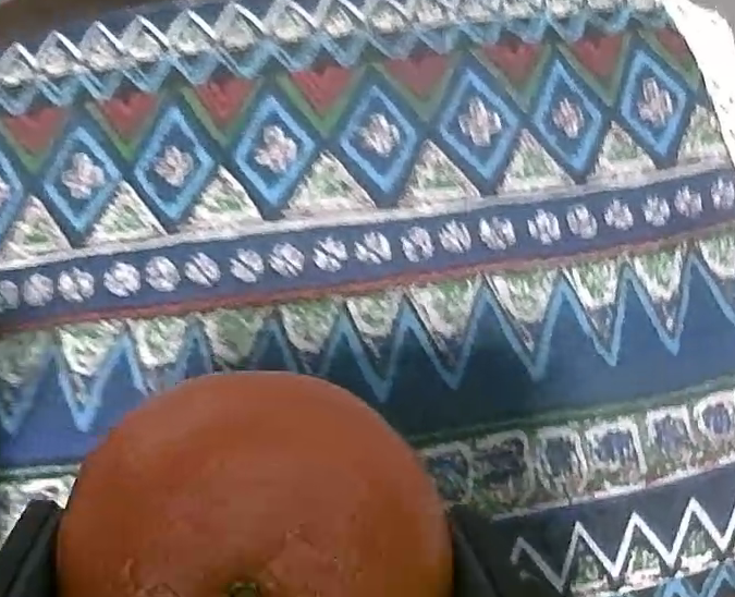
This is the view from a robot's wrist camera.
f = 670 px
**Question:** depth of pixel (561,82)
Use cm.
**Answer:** Estimated at 24 centimetres.

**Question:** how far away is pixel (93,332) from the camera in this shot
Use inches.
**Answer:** Approximately 8 inches.

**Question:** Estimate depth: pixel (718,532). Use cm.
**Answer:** Roughly 17 centimetres.

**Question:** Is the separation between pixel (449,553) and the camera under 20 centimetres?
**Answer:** Yes

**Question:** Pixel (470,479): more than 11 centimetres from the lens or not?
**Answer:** Yes

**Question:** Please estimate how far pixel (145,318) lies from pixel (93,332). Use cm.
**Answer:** Around 2 centimetres, point to point.

